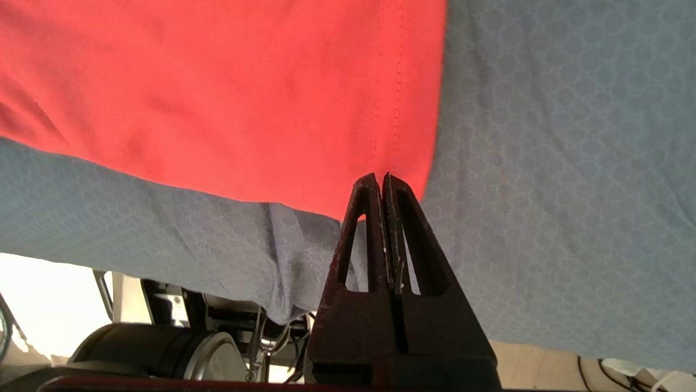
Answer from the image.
How far into the scene is the surface at (317, 38), counting from the camera, in mm?
=> 128
What's the z-distance of the surface at (497, 110) from the camera, in mm?
=> 138
Please report the distance between the lens and the surface at (368, 83). [mm]
=> 131
Please tell me the depth of the surface at (363, 75) as seen from the camera. [mm]
=> 131
